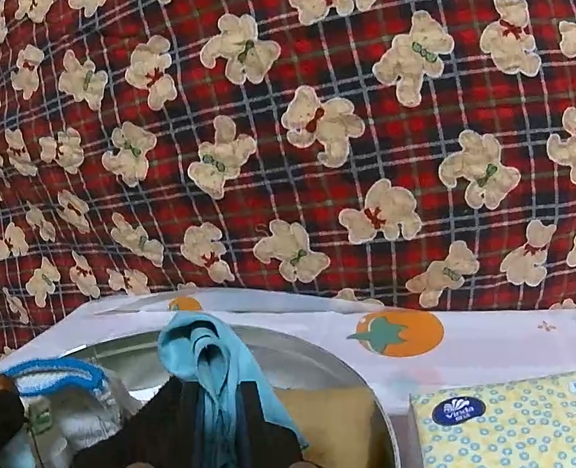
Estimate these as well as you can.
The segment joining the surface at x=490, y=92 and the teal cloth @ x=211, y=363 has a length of 0.323 m.
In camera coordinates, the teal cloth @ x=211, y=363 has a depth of 0.114 m.
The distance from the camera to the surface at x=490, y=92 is 0.304 m.
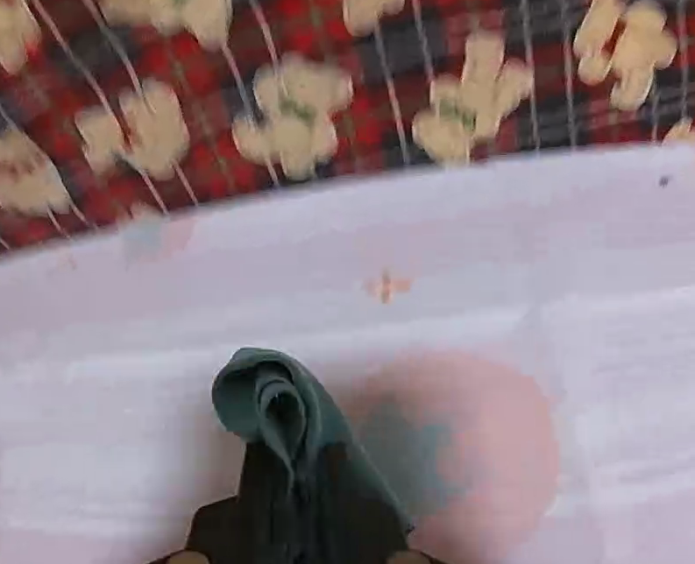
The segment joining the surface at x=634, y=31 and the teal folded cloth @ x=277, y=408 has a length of 0.295 m.
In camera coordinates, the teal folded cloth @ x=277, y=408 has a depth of 0.118 m.
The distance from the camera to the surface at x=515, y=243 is 0.251 m.
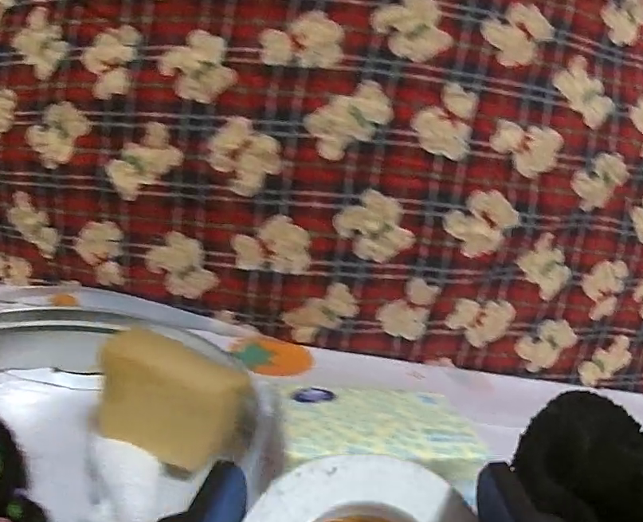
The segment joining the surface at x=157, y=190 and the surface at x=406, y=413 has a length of 0.329 m.
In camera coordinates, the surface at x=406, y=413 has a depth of 0.300 m.
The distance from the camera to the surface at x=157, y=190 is 0.473 m.
